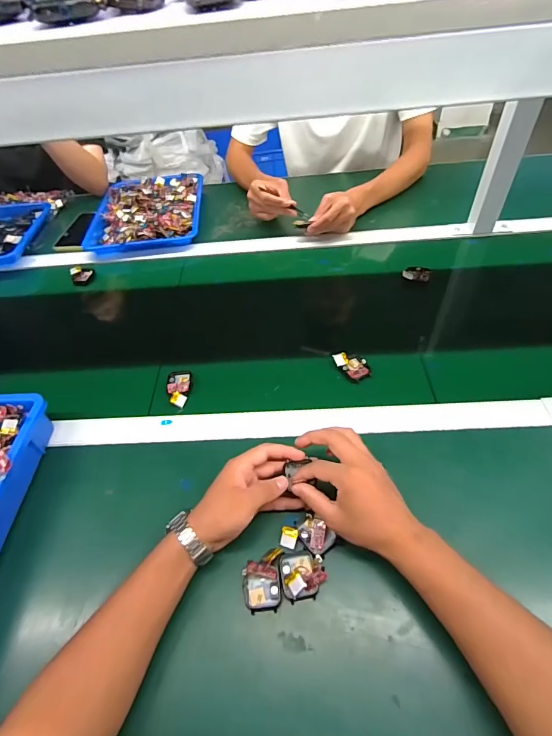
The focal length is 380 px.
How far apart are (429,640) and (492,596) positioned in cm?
8.6

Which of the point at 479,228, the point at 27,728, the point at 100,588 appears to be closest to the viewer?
the point at 27,728

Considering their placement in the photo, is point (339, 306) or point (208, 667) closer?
point (208, 667)

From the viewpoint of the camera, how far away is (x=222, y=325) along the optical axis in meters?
1.362

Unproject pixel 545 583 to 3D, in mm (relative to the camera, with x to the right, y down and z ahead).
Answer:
(274, 219, 390)

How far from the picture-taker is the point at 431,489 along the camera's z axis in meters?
0.480

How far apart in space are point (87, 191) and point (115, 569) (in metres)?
0.915

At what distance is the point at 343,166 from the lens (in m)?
0.970

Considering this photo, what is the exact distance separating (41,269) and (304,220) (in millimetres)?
597

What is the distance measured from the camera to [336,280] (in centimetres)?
112.7

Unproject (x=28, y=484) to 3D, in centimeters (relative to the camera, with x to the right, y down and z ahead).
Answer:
(-31.4, 14.8, 48.7)

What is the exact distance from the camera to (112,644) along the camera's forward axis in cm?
33.4

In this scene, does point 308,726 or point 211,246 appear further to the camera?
point 211,246

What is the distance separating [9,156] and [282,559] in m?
1.113

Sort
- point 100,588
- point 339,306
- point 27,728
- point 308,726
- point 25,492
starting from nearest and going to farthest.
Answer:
1. point 27,728
2. point 308,726
3. point 100,588
4. point 25,492
5. point 339,306

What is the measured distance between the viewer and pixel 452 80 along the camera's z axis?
0.242 m

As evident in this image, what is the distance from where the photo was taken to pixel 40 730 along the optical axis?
29.7 cm

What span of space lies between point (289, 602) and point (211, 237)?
0.693 metres

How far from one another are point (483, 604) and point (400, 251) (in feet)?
3.402

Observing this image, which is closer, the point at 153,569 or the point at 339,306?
the point at 153,569

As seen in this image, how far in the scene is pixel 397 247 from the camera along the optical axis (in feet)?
3.864

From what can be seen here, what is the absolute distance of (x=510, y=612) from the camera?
0.312 metres

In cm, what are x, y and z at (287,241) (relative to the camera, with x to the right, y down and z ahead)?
(2.5, -26.6, 81.1)
